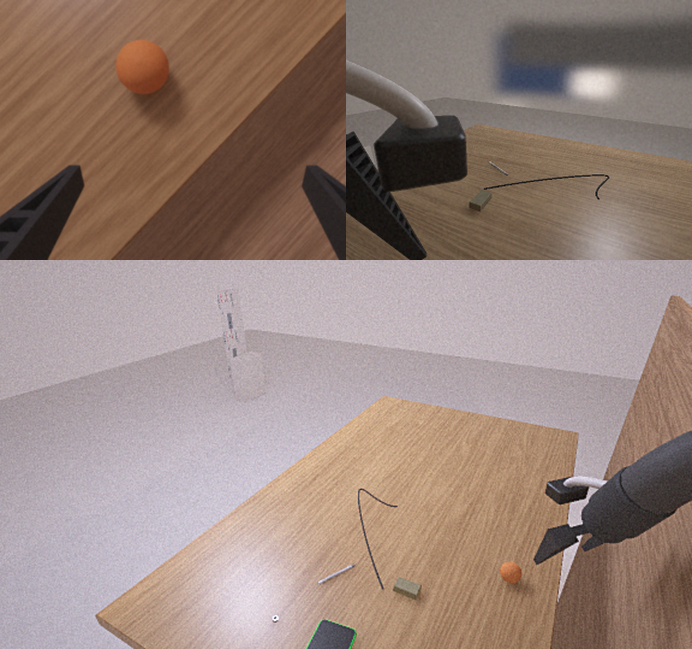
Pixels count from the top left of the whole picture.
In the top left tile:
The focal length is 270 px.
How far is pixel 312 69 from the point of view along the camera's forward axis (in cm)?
66.0

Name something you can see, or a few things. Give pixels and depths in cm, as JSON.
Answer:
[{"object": "ball", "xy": [142, 66], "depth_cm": 18.6}]

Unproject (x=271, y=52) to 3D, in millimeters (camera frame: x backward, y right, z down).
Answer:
(-226, 84, -66)

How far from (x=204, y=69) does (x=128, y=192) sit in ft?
0.397

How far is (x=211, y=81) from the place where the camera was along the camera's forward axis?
226 mm

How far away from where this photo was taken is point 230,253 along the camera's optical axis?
319mm

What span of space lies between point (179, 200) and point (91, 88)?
0.576 metres

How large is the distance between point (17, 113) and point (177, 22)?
0.495 feet

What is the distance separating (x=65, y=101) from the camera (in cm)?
22.6

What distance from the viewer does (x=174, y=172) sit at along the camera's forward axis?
0.744 ft

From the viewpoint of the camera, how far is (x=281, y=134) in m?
0.488

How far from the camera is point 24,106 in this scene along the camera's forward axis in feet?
0.742

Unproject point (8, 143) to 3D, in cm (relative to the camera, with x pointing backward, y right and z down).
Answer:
(-22.6, -13.3, 1.1)

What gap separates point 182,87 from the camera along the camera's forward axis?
0.741 ft

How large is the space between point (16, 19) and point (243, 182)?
1.267 ft
